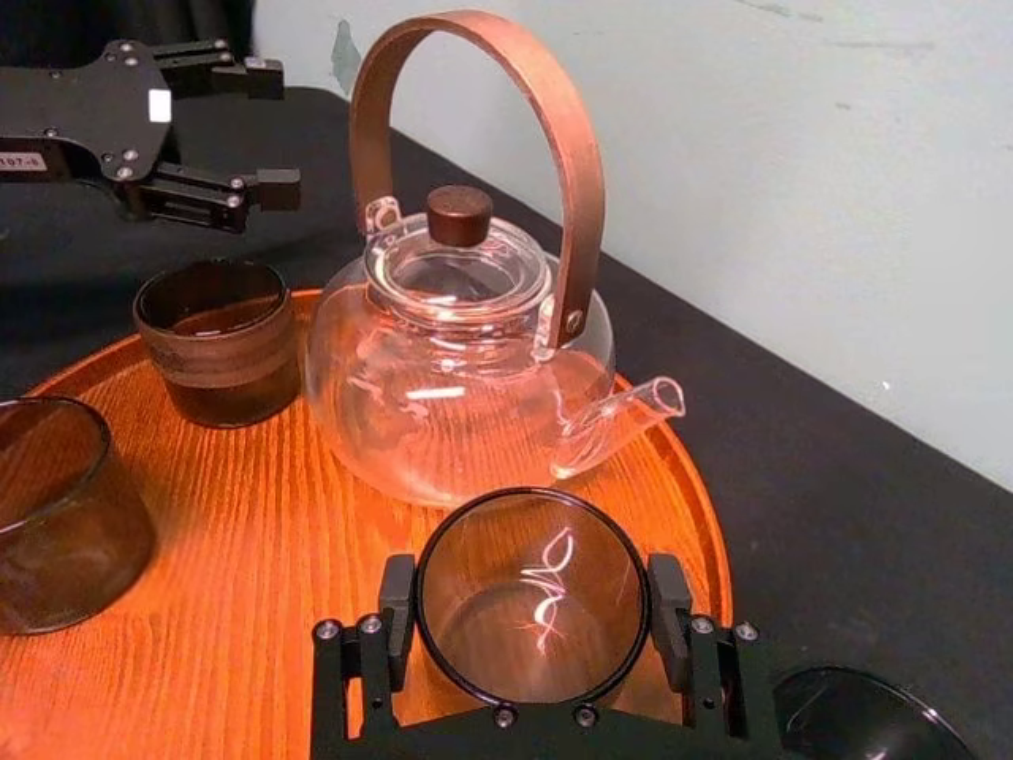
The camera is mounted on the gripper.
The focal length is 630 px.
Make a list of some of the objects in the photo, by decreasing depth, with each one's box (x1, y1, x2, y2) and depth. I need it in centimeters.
1. round wooden tray: [0, 336, 731, 760], 26.6 cm
2. glass teapot: [304, 11, 684, 508], 24.3 cm

